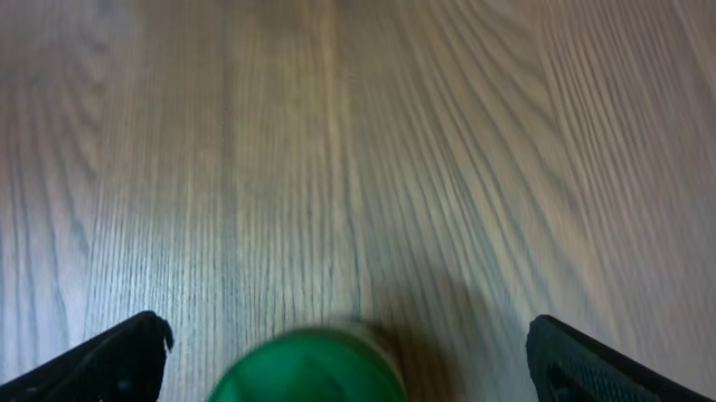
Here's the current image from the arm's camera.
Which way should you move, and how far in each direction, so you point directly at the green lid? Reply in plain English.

Move 10 millimeters left and 15 millimeters down.

